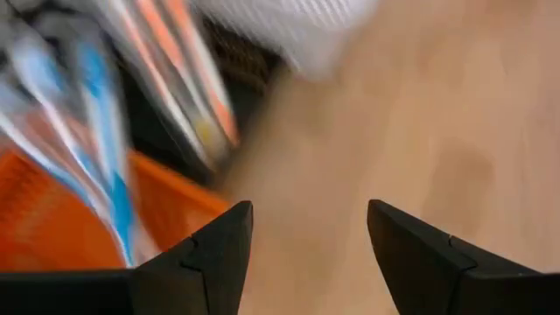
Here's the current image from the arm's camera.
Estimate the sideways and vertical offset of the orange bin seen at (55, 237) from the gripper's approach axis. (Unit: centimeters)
You'd move 18.4 cm to the left and 7.3 cm down.
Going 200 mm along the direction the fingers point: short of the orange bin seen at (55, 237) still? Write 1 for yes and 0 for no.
0
